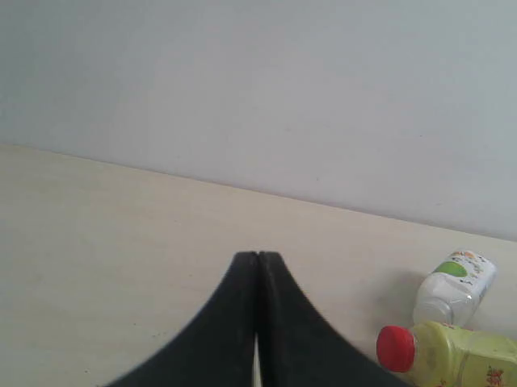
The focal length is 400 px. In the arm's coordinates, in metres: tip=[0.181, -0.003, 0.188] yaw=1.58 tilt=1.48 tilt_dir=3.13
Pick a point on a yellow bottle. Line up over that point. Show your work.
Yellow bottle: at (452, 354)
Spot straight below the gripper: below the picture
Offset right in the picture ~ 0.213 m
Offset up in the picture ~ 0.153 m
Picture right, in the arm's axes = (cos(yaw), sin(yaw)) = (cos(1.58), sin(1.58)) = (-0.009, 1.000)
Picture up, in the arm's axes = (-sin(yaw), cos(yaw)) = (-1.000, -0.009)
Move = offset right * picture right + offset up * picture up = 0.213 * (-0.009, 1.000) + 0.153 * (-1.000, -0.009) = (-0.155, 0.212) m
Goal = tip + move = (0.181, -0.003) + (-0.155, 0.212) = (0.026, 0.209) m
Distance to move = sqrt((-0.155)**2 + 0.212**2) = 0.263 m
Lined up to begin with (within 0.02 m)? 0.263 >= 0.02, so no
